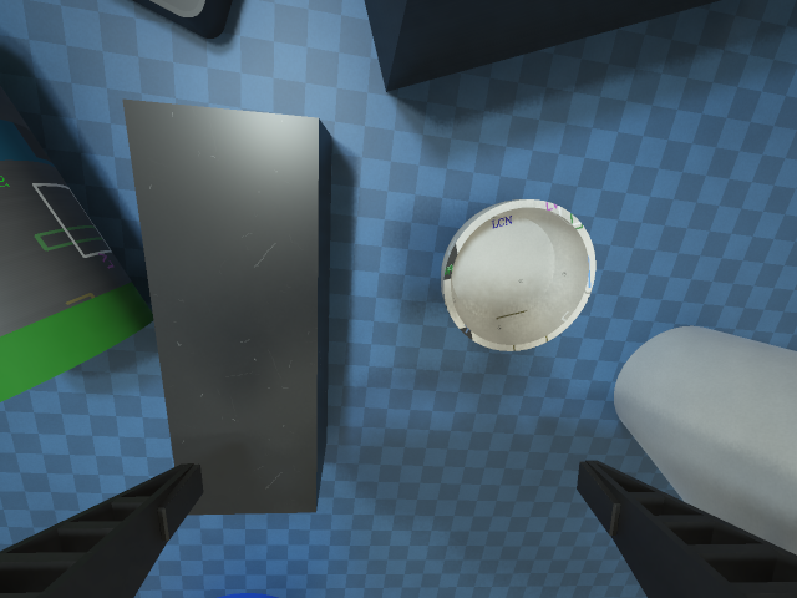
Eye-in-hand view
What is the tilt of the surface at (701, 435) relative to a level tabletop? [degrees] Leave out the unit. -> 82
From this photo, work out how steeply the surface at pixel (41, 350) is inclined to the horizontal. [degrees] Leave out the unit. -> 40
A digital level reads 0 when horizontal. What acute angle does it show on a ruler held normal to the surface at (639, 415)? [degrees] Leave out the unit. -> 8
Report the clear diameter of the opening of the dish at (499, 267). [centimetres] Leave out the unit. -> 5.4
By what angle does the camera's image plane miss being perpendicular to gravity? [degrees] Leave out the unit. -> 19
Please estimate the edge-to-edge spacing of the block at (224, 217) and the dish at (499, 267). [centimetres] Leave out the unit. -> 4.3
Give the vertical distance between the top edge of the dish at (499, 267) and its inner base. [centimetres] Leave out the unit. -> 1.7
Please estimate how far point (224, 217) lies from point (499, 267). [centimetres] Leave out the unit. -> 10.5
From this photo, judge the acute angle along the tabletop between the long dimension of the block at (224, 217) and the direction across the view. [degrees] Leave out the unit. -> 86
